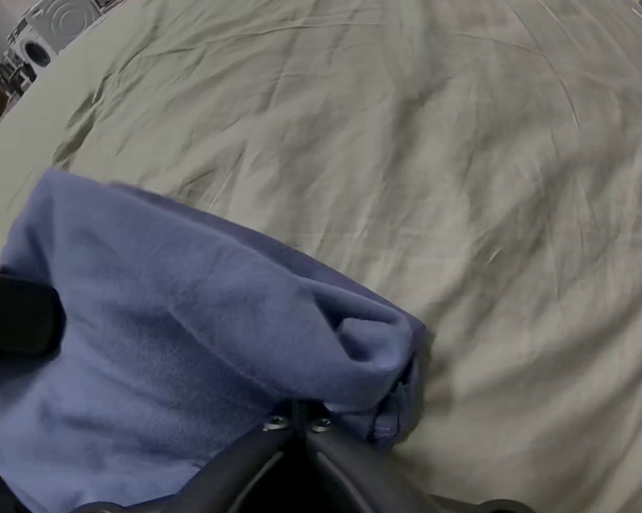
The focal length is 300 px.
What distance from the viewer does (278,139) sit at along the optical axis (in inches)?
6.00

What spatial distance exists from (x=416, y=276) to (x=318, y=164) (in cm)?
7.1

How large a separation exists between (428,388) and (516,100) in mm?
173

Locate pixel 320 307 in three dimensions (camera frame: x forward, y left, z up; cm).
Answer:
(10.6, 0.0, -1.8)

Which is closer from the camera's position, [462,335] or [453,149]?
[462,335]

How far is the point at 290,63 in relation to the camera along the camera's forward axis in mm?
181

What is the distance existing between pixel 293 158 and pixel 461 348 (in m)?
0.117

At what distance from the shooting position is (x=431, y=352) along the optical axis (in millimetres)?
103

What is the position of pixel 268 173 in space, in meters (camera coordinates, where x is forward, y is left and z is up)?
(0.144, 0.026, 0.042)

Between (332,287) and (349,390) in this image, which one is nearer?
(349,390)

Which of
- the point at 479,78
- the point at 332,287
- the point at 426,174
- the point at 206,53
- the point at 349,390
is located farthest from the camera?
the point at 206,53

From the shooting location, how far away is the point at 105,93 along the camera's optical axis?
237 millimetres

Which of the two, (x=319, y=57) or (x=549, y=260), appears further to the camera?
(x=319, y=57)

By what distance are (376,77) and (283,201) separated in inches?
4.10

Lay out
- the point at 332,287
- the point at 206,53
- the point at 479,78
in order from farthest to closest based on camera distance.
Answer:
the point at 206,53 > the point at 479,78 > the point at 332,287

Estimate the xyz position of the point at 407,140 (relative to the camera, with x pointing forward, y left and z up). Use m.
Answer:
(0.139, -0.044, 0.059)

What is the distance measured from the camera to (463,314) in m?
0.105

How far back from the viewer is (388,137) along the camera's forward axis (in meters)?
0.141

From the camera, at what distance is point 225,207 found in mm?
141

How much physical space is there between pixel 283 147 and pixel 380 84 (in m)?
0.073

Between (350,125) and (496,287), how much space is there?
10.7 cm

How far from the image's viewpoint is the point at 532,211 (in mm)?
115

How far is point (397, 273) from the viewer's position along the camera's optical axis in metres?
0.114
